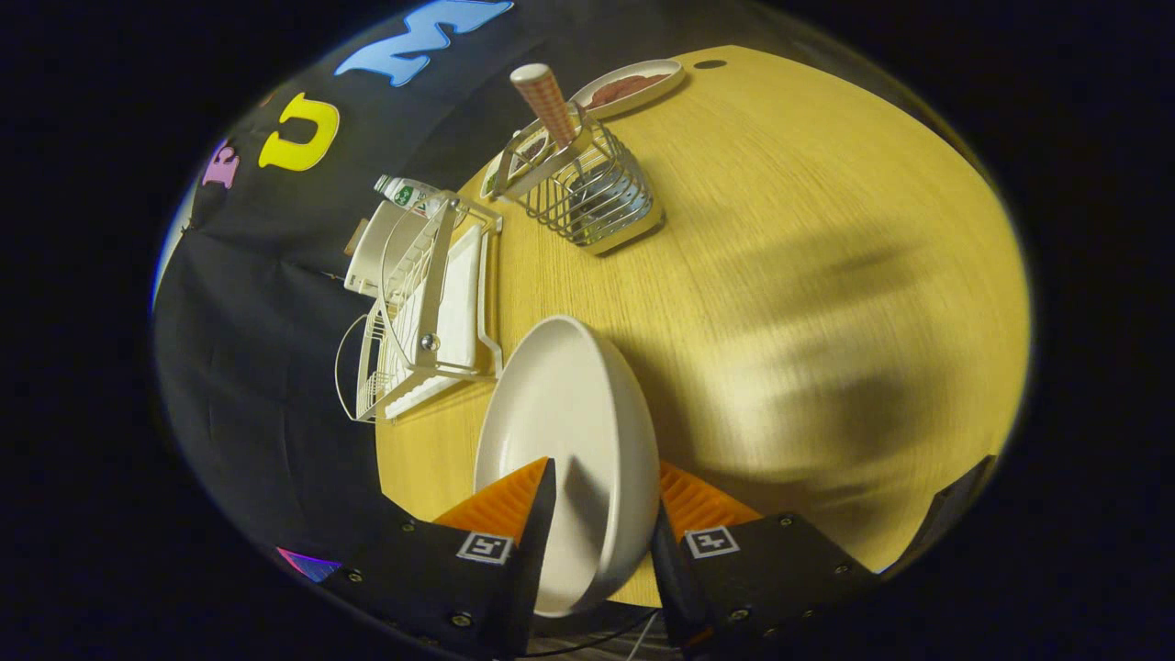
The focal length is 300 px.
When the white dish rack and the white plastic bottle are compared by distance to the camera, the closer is the white dish rack.
